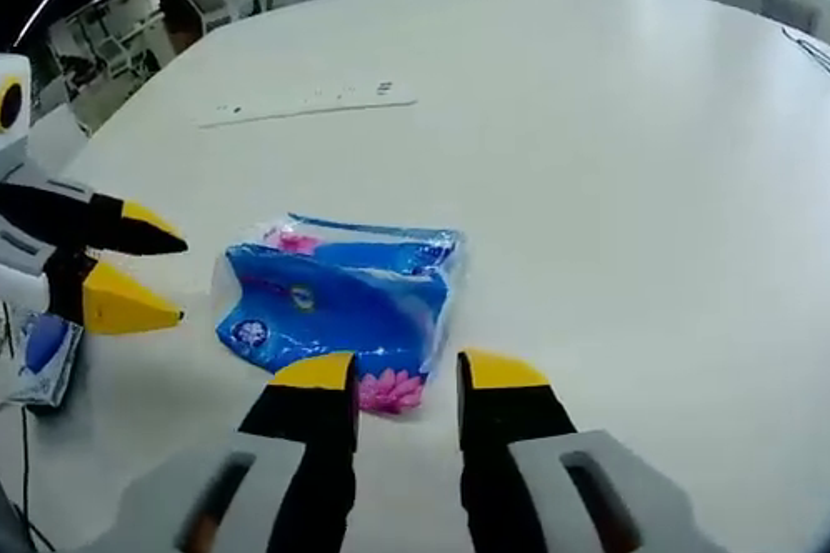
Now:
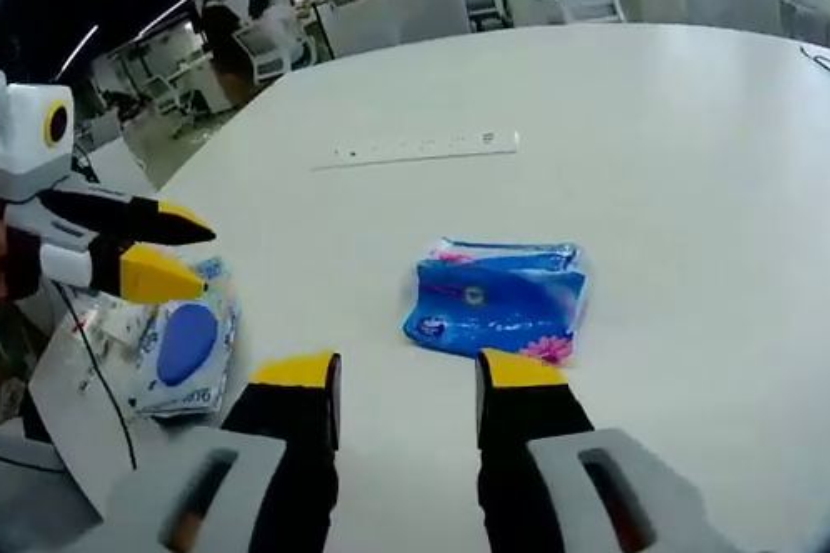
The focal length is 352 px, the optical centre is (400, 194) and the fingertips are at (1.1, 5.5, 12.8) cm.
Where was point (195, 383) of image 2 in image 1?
[44, 374]
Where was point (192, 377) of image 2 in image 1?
[45, 367]
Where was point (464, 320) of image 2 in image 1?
[290, 329]
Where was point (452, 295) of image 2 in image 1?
[277, 294]
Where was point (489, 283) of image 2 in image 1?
[318, 284]
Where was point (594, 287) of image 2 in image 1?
[463, 293]
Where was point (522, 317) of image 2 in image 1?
[362, 334]
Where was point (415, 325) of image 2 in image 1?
[233, 329]
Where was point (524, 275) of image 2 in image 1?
[364, 277]
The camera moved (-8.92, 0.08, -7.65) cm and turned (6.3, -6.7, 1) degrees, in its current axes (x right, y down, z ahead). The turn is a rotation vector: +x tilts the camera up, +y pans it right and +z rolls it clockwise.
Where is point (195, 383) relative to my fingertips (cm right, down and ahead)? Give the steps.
Match in image 1: (44, 374)
Lens distortion: too large to triangulate
Depth ≈ 22.7 cm
Right of the camera ≈ -17.3 cm
Down from the camera ≈ 16.0 cm
Offset = (right, down, depth) − fingertips = (-17.3, 16.0, 22.7) − (1.1, 5.5, 12.8) = (-18.4, 10.5, 9.9) cm
Between the fingers? no
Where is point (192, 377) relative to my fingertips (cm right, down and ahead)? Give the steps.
Match in image 1: (45, 367)
Lens distortion: too large to triangulate
Depth ≈ 24.1 cm
Right of the camera ≈ -18.5 cm
Down from the camera ≈ 16.3 cm
Offset = (right, down, depth) − fingertips = (-18.5, 16.3, 24.1) − (1.1, 5.5, 12.8) = (-19.6, 10.8, 11.3) cm
Between the fingers? no
